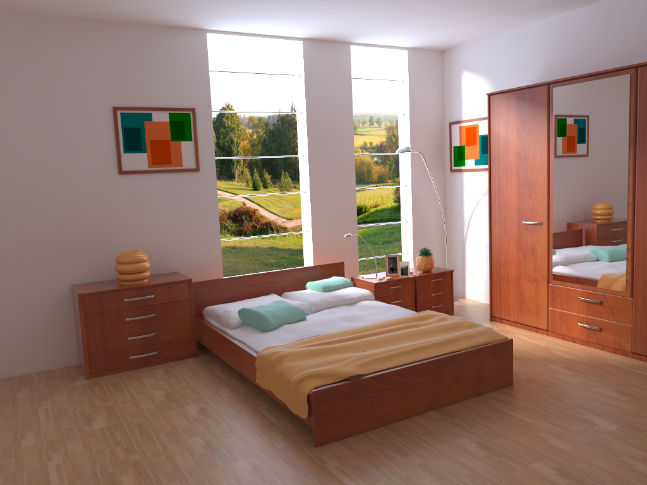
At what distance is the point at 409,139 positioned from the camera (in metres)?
5.74

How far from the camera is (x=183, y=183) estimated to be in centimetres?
461

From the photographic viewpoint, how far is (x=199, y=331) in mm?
4407

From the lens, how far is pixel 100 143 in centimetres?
427

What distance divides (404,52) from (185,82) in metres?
2.33

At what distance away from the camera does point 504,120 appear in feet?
15.3

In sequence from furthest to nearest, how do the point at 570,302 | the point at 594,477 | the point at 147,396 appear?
1. the point at 570,302
2. the point at 147,396
3. the point at 594,477

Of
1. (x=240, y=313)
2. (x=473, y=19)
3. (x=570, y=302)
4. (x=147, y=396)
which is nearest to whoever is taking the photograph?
(x=147, y=396)

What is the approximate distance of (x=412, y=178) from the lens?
228 inches

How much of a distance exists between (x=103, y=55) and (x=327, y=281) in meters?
2.49

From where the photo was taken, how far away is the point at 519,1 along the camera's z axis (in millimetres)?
4222

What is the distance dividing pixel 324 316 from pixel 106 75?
8.09 ft

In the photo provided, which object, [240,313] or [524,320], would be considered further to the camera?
[524,320]

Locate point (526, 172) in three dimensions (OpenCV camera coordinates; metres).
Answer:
(1.63, -0.56, 4.52)

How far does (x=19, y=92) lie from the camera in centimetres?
398

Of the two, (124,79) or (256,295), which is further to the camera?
(256,295)

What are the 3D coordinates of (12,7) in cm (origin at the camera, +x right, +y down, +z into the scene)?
(-212, -160, 382)

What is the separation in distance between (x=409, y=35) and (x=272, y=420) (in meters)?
3.65

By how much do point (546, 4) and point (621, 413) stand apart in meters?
3.05

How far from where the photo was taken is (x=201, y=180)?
4691mm

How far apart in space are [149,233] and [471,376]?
2.71 m

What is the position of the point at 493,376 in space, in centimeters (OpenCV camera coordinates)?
(104, 82, 343)
